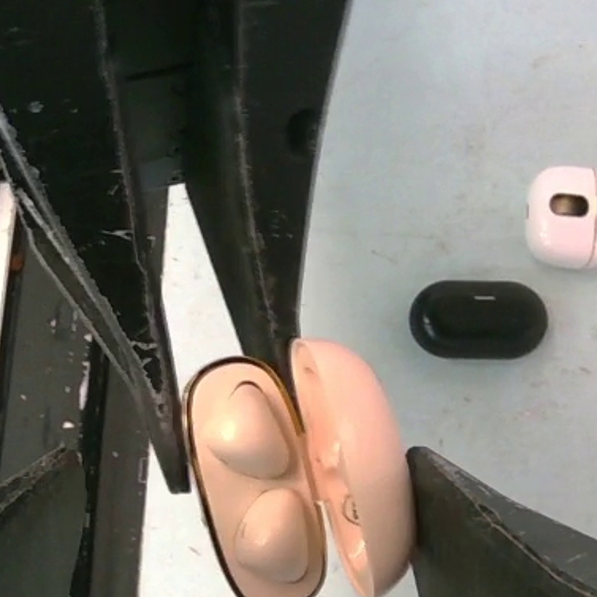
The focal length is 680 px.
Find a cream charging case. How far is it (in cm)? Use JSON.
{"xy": [298, 463], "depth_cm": 13.8}
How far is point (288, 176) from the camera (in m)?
0.13
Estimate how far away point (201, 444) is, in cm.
13.7
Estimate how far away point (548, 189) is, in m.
0.34
